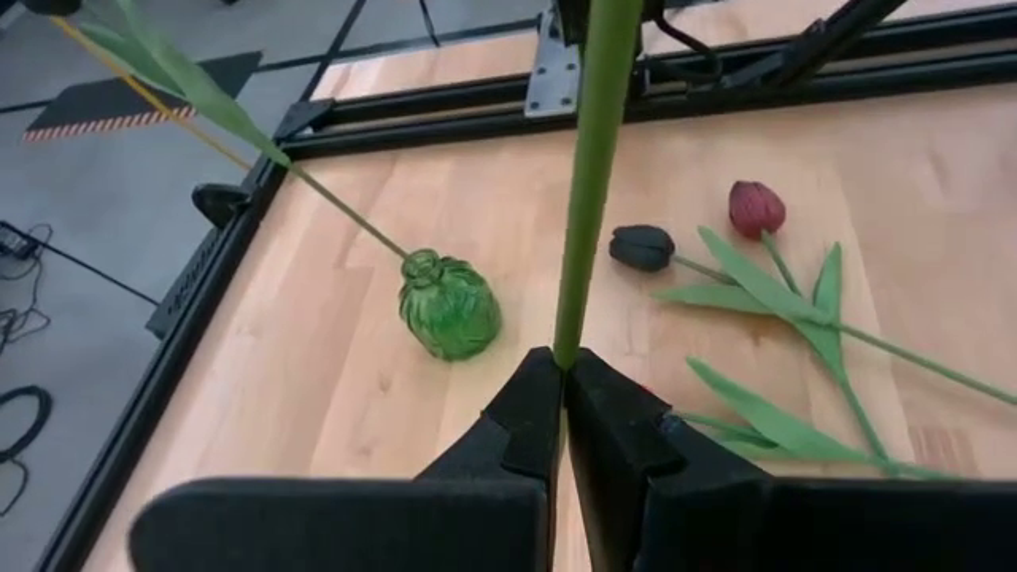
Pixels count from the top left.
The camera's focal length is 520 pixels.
If the photo were rotated 180 degrees, which side of the maroon tulip at column 757, row 212 would the thin green stem at column 965, row 380 be on, right or left? -> Left.
Trimming a strip off just one side edge, which side, left or right, would you crop to cut out the maroon tulip at column 757, row 212 but keep the thin green stem at column 965, row 380? -> Left.
To make the green vase at column 450, row 310's bounding box enclose the near-black tulip at column 641, row 248 as well, do you extend it on the left or right side? -> Right.
Suppose the image is rotated so its right edge becomes the top edge. Would the near-black tulip at column 641, row 248 be below or above the green vase at column 450, row 310? -> Above.
